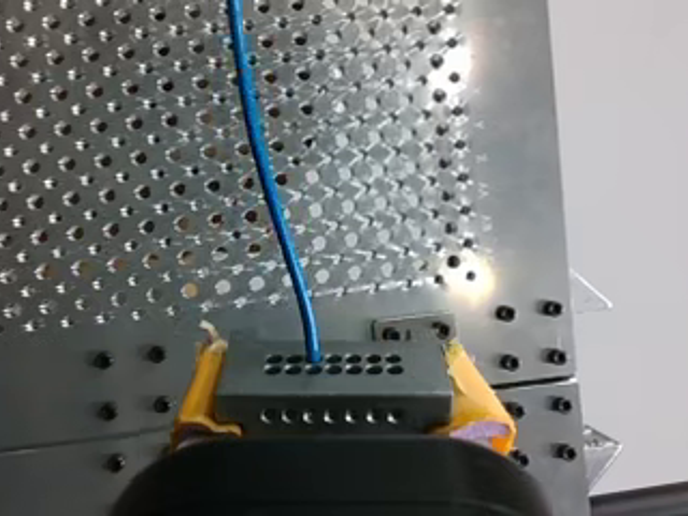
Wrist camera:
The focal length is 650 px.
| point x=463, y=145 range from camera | 39.8 centimeters |
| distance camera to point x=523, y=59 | 40.2 centimeters |
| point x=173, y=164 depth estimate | 37.7 centimeters |
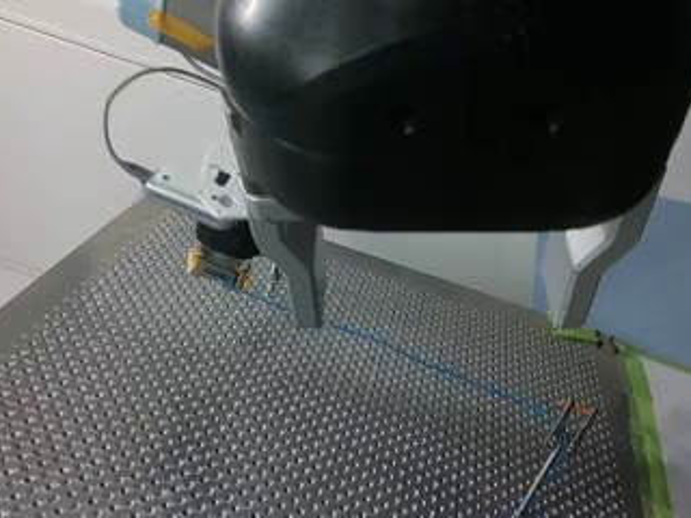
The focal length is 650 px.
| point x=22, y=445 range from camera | 63.4 centimeters |
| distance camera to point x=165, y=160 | 163.4 centimeters |
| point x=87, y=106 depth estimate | 161.0 centimeters |
